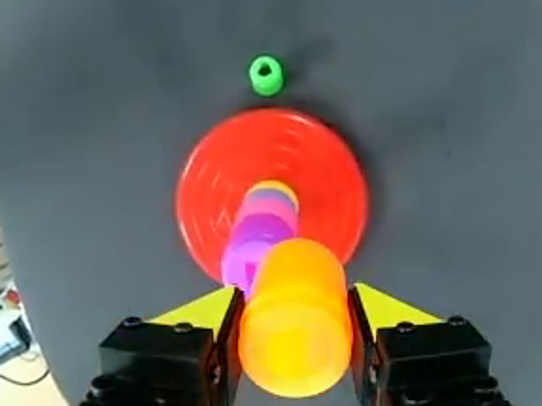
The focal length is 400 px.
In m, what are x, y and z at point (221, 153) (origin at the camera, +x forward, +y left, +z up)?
(0.342, 0.043, 0.042)

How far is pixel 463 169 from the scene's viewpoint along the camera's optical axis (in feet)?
1.184

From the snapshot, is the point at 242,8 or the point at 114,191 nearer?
the point at 242,8

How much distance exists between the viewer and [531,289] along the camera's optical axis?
14.81 inches

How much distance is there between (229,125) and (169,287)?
0.171 meters

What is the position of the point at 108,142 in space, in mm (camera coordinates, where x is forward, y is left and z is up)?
(367, 160, 55)

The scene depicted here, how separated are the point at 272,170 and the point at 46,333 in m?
0.328

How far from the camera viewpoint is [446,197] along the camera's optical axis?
1.198 ft

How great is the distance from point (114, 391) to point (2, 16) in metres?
0.468

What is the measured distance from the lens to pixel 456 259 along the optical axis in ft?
1.226

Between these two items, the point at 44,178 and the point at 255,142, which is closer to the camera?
the point at 255,142

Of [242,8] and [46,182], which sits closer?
[242,8]

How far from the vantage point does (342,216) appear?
34.7 cm

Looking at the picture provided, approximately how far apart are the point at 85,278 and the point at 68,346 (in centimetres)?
9.5

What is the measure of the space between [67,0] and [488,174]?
48.1 cm

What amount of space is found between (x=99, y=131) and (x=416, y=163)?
311mm

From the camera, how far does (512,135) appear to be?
354 mm

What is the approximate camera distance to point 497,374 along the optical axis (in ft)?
1.285

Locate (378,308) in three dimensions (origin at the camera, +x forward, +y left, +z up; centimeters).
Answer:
(9.6, -2.7, -2.7)

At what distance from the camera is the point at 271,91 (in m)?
0.335

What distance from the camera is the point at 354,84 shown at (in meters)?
0.353
